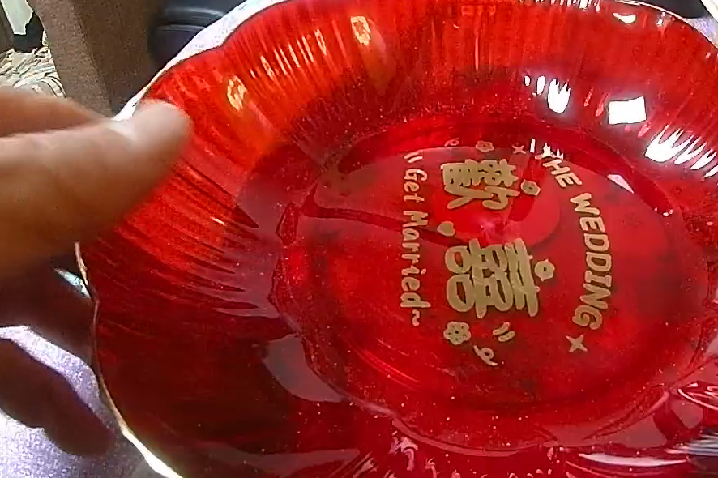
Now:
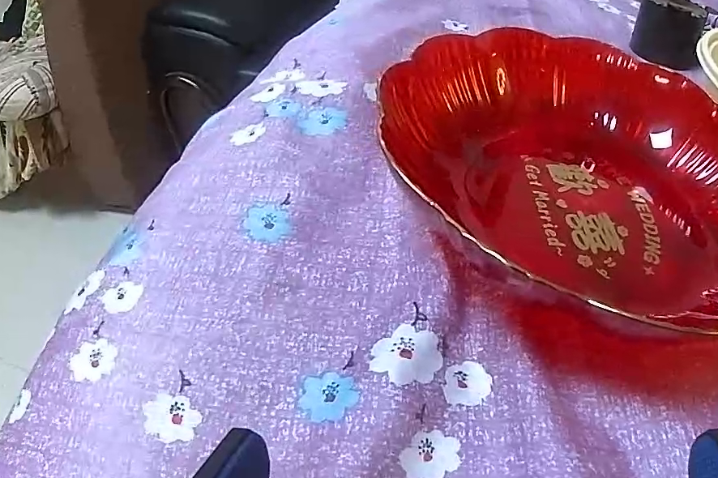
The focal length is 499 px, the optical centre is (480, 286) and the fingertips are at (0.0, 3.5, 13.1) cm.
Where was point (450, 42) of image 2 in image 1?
[292, 4]
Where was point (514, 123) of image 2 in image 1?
[403, 108]
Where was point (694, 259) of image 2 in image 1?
[667, 313]
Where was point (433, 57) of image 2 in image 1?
[254, 30]
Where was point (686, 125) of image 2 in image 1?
[672, 86]
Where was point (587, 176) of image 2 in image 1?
[507, 177]
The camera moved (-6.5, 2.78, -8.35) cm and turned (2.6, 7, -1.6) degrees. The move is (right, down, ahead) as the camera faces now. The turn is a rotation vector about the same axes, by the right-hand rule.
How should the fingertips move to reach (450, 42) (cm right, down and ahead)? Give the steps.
In image 1: (292, 4)
Lens distortion: too large to triangulate
Depth ≈ 22.2 cm
Right of the camera ≈ -1.4 cm
Down from the camera ≈ -11.9 cm
Offset = (right, down, depth) − fingertips = (-1.4, -11.9, 22.2) − (0.0, 3.5, 13.1) = (-1.4, -15.4, 9.1) cm
Would the fingertips close on that exact spot? no
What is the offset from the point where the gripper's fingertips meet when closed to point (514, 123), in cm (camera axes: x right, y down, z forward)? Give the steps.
In image 1: (403, 108)
Lens distortion: small
With the camera's turn undone = (403, 108) rotated by (-2.6, -7, 1.6) degrees = (346, 126)
Parallax in x = 346 − 514 = -168 px
Pixels from centre = 346 − 480 = -134 px
Depth = (focal length × move right − pixels from centre × move ahead) / parallax = (499 × (-6.5) − (-134) × (-8.35)) / (-168) = (-3243.5 − 1118.9) / (-168) = -4362.4 / (-168) = 26.0 cm
Right of the camera ≈ 1.9 cm
Down from the camera ≈ -8.9 cm
Offset = (right, down, depth) − fingertips = (1.9, -8.9, 26.0) − (0.0, 3.5, 13.1) = (1.9, -12.4, 12.9) cm
Would the fingertips close on that exact spot? no
